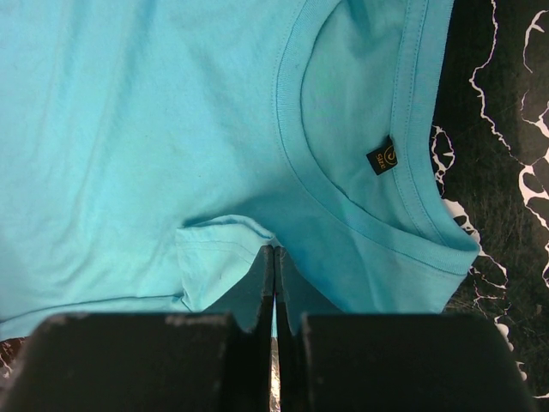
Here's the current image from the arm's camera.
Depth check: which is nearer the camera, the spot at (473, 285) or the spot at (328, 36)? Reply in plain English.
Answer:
Of the spot at (473, 285) and the spot at (328, 36), the camera is closer to the spot at (328, 36).
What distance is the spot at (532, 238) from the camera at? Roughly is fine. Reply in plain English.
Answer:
In this image, the depth of the spot at (532, 238) is roughly 20cm.
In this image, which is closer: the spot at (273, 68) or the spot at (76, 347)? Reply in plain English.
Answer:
Comparing the spot at (273, 68) and the spot at (76, 347), the smaller distance from the camera belongs to the spot at (76, 347).
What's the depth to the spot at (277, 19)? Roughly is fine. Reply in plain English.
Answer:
In camera coordinates, the spot at (277, 19) has a depth of 20cm.
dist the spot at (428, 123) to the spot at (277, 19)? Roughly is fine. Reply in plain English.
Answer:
A straight line from the spot at (428, 123) to the spot at (277, 19) would be 11cm long.
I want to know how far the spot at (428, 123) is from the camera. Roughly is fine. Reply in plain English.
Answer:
The spot at (428, 123) has a depth from the camera of 19cm.
